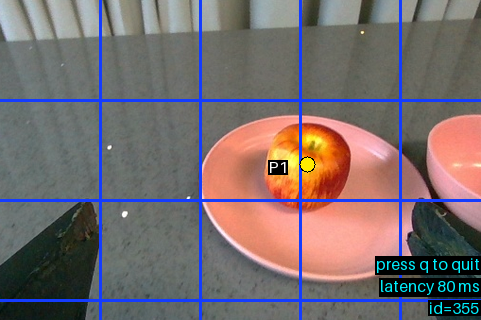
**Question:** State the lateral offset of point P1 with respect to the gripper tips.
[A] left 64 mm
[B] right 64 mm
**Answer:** B

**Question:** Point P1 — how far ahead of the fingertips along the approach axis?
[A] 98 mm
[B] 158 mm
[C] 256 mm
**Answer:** B

